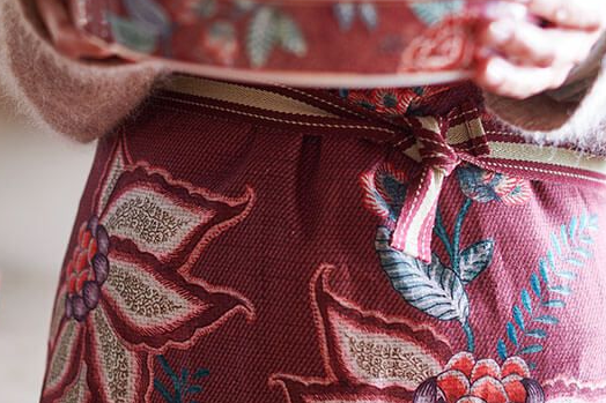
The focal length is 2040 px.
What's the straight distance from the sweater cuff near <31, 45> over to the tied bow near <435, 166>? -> roughly 0.250 m
